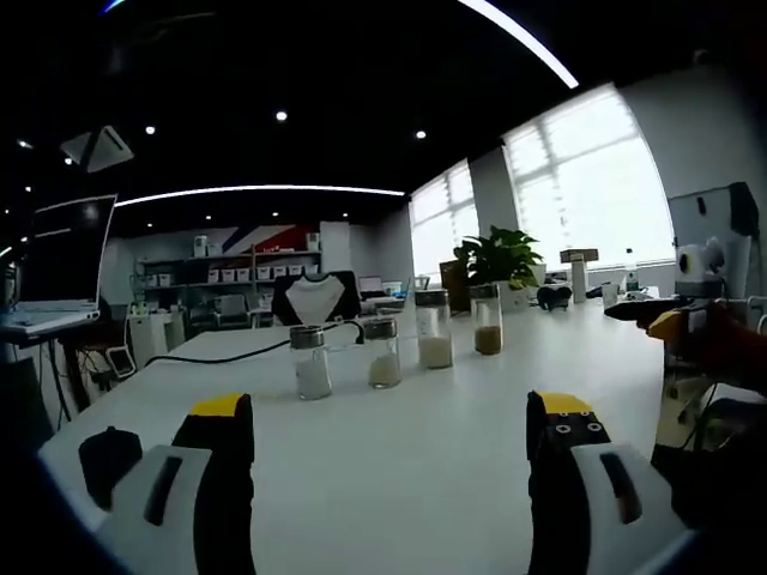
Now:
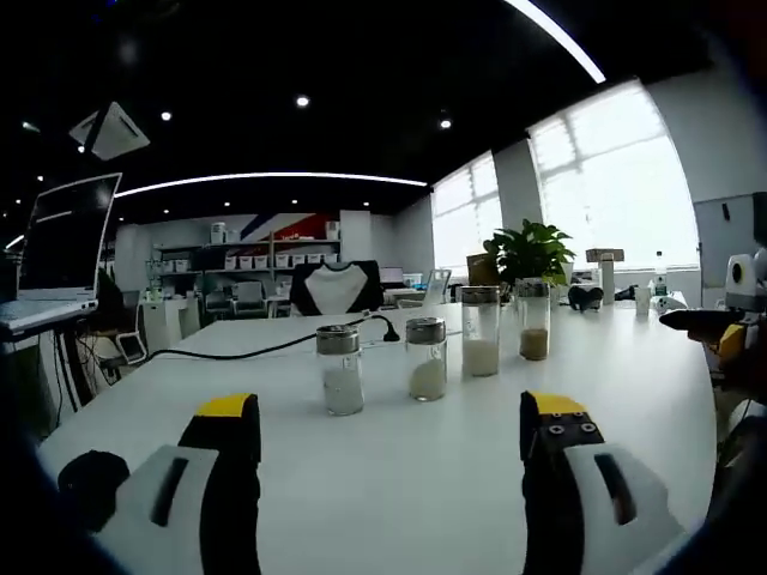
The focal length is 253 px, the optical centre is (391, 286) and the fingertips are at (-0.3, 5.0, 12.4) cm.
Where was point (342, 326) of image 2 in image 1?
[314, 327]
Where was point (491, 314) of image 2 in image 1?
[445, 315]
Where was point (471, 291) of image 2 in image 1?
[424, 295]
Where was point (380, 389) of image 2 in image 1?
[345, 379]
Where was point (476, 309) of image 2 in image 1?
[435, 311]
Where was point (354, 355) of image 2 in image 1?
[320, 348]
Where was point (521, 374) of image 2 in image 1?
[476, 367]
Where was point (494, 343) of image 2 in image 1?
[447, 339]
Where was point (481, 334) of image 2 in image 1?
[437, 332]
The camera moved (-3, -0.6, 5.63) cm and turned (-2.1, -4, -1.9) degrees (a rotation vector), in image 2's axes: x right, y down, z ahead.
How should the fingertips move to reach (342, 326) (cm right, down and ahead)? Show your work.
Same point in image 1: (314, 327)
Lens distortion: too large to triangulate
Depth ≈ 25.7 cm
Right of the camera ≈ -5.1 cm
Down from the camera ≈ 4.2 cm
Offset = (right, down, depth) - fingertips = (-5.1, 4.2, 25.7) - (-0.3, 5.0, 12.4) = (-4.8, -0.8, 13.3) cm
Between the fingers? no
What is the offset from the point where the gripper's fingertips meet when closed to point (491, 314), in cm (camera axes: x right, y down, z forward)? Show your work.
Same point in image 1: (445, 315)
Lens distortion: too large to triangulate
Depth ≈ 30.8 cm
Right of the camera ≈ 13.0 cm
Down from the camera ≈ 3.7 cm
Offset = (right, down, depth) - fingertips = (13.0, 3.7, 30.8) - (-0.3, 5.0, 12.4) = (13.3, -1.3, 18.4) cm
Between the fingers? no
